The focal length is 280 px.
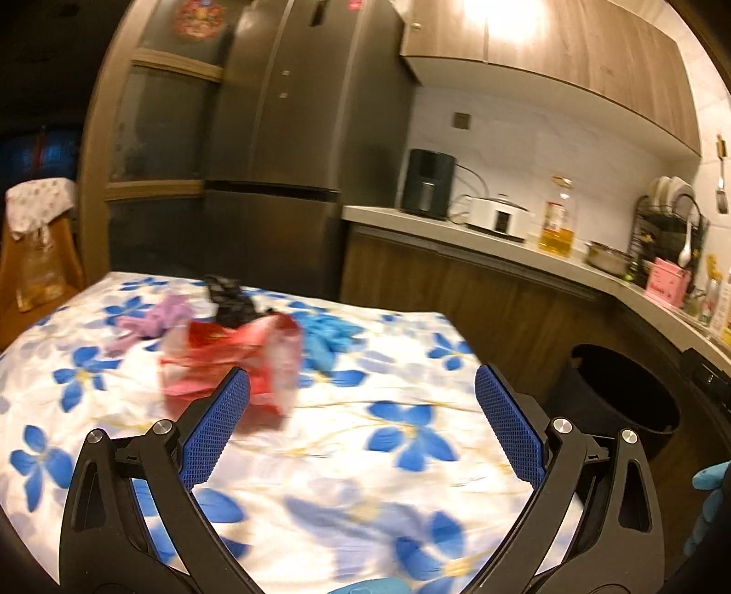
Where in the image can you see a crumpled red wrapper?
[228, 362]

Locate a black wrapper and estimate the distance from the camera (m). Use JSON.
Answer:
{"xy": [231, 302], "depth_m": 0.320}

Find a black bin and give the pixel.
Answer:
(624, 390)

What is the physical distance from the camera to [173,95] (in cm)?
77.4

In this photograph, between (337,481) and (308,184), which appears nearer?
(337,481)

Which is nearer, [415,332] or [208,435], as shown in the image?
[208,435]

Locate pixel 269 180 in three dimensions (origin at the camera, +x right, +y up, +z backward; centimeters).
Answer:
(-34.1, 41.6, -89.8)

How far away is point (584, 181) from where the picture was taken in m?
0.99

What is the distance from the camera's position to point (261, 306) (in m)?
0.44

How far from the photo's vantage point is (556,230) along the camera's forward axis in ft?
3.10

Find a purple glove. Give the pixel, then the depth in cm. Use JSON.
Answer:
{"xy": [155, 321], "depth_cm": 28.3}

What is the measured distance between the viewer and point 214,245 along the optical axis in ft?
3.65

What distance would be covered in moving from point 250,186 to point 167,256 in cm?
57.4

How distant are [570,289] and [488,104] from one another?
1.02m

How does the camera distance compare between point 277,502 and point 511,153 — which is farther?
point 511,153

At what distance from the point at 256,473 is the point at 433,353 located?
1.050 ft

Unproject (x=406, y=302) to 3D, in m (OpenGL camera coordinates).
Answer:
(0.141, -0.017, -0.961)

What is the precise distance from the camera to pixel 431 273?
89.8 cm

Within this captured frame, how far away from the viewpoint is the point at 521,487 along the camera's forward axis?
0.612ft

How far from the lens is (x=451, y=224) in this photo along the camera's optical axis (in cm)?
101.0

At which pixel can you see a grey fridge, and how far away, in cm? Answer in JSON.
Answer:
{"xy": [284, 137], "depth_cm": 82.9}

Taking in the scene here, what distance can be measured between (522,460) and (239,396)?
0.344 feet

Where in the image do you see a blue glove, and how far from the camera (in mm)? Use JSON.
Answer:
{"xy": [330, 337], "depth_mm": 357}
